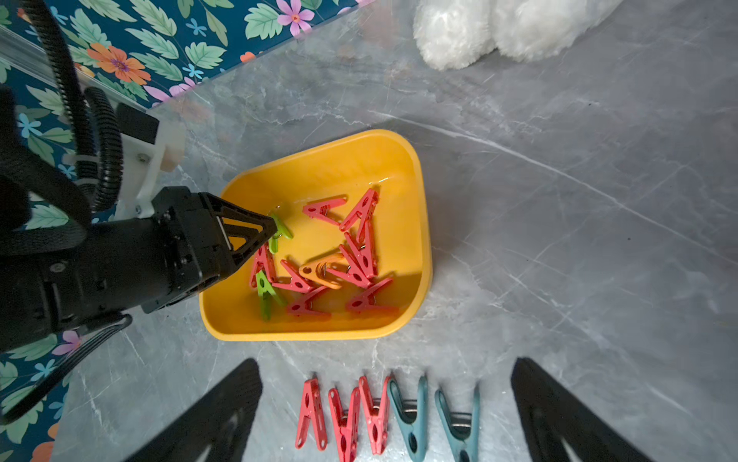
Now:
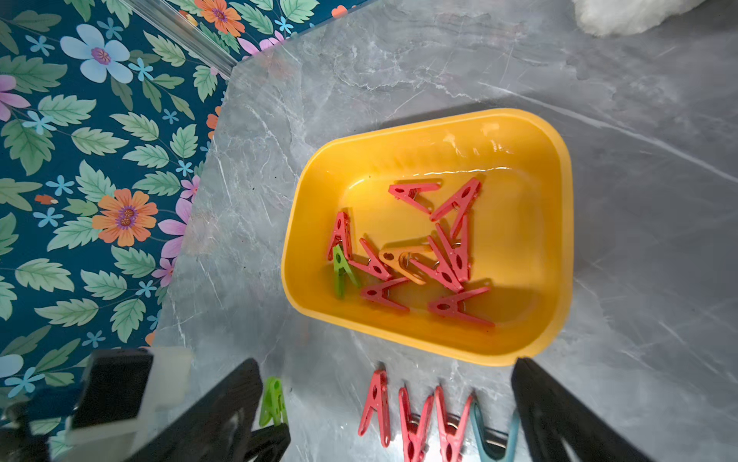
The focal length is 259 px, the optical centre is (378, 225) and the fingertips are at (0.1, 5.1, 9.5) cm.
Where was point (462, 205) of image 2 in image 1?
[363, 213]
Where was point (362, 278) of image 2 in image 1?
[286, 297]
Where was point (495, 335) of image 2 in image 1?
[397, 316]
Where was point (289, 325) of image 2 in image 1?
[221, 362]
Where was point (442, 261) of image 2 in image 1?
[352, 264]
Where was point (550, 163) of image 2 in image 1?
[410, 168]
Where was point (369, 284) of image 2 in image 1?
[293, 300]
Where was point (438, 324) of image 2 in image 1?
[356, 320]
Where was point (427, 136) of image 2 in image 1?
[324, 158]
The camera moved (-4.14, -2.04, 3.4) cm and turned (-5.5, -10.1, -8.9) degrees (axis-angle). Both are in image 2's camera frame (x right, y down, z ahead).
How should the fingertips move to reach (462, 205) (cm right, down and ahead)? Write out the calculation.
Match in image 1: (363, 213)
Lens distortion: small
With the camera's turn undone = (363, 213) rotated by (5.5, 10.1, 8.9) degrees = (413, 189)
Shift in x = 413 − 462 = -49 px
Pixels from centre = 413 − 378 = 35 px
Depth = (focal length × move right − pixels from centre × move ahead) / shift = (259 × (-4.14) − 35 × 3.4) / (-49) = (-1072.26 − 119) / (-49) = -1191.26 / (-49) = 24.3 cm
Right of the camera ≈ 7.8 cm
Down from the camera ≈ -1.7 cm
Offset = (right, down, depth) − fingertips = (7.8, -1.7, 24.3) − (0.1, 5.1, 9.5) = (7.7, -6.8, 14.8) cm
Between the fingers? no
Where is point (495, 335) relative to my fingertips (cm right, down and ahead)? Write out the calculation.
Match in image 1: (397, 316)
Lens distortion: small
With the camera's turn undone = (397, 316) rotated by (5.5, 10.1, 8.9) degrees = (430, 296)
Shift in x = 430 − 495 = -65 px
Pixels from centre = 430 − 378 = 52 px
Depth = (focal length × move right − pixels from centre × move ahead) / shift = (259 × (-4.14) − 52 × 3.4) / (-65) = (-1072.26 − 176.8) / (-65) = -1249.06 / (-65) = 19.2 cm
Right of the camera ≈ 8.6 cm
Down from the camera ≈ 7.6 cm
Offset = (right, down, depth) − fingertips = (8.6, 7.6, 19.2) − (0.1, 5.1, 9.5) = (8.5, 2.5, 9.7) cm
Between the fingers? no
